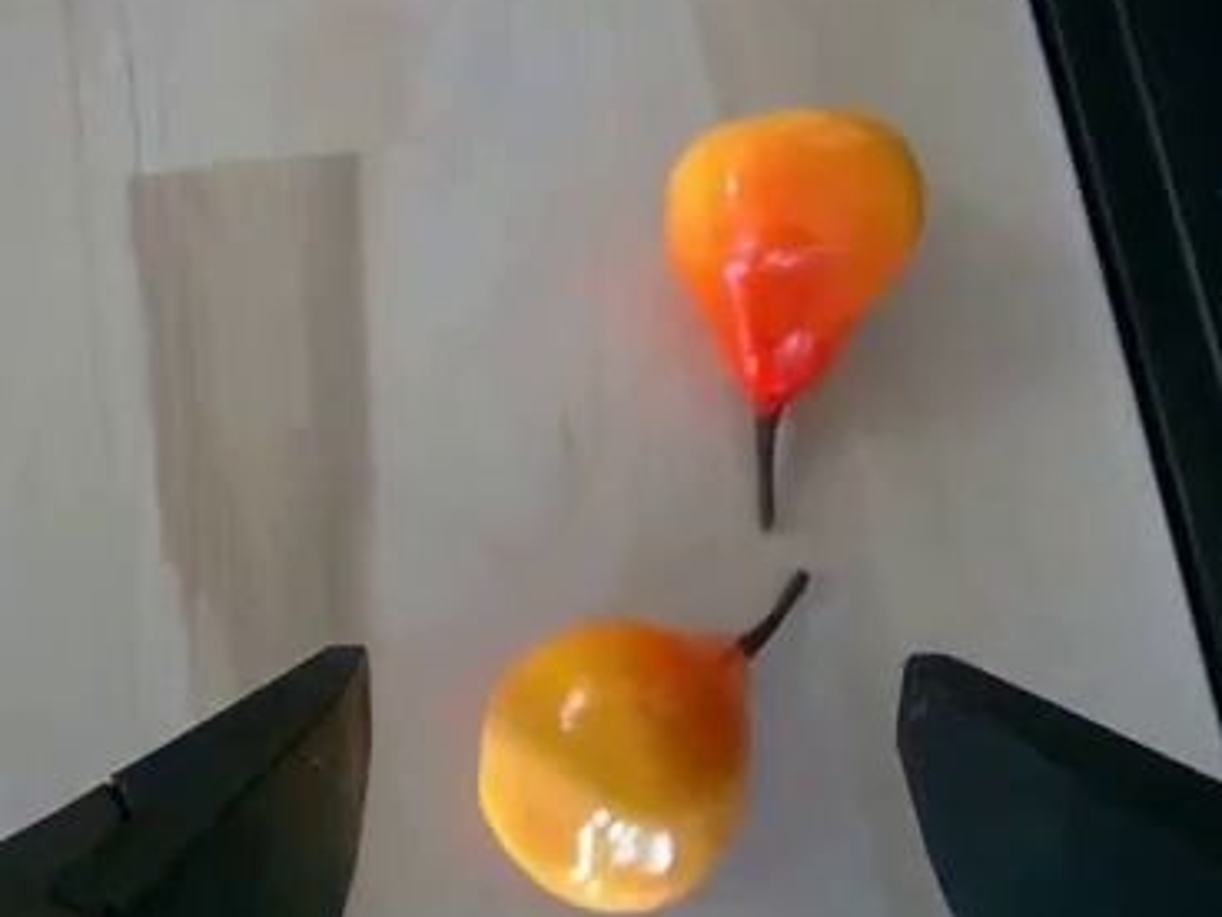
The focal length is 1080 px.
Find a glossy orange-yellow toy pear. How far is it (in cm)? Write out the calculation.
Location: (615, 735)
Opposite edges: (500, 687), (750, 756)
Size in the image = √((750 - 500)² + (756 - 687)²) = 259 px
Physical size ≈ 2.9 cm
Distance = focal length × physical size / size in the image = 1080 × 2.9 / 259 = 12.1 cm
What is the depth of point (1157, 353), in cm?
15.1
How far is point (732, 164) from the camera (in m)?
0.125
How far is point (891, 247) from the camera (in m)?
0.125
